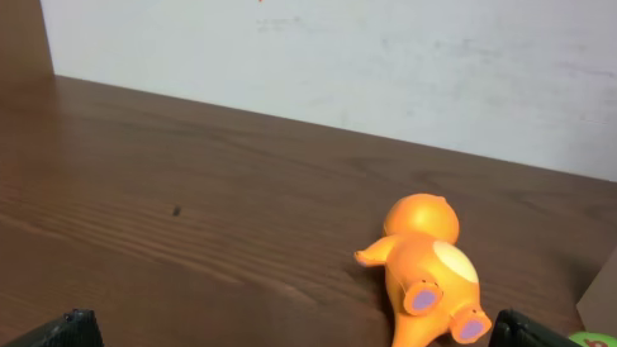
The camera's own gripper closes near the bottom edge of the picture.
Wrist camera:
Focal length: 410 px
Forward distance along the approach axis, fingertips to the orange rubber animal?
About 6 in
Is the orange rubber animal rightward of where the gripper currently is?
Yes
